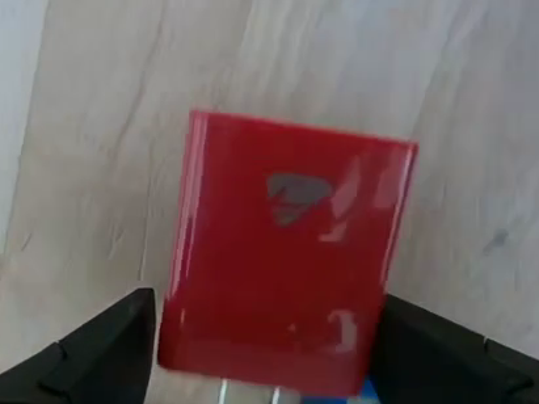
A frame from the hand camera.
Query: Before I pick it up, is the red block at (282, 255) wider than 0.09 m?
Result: nope
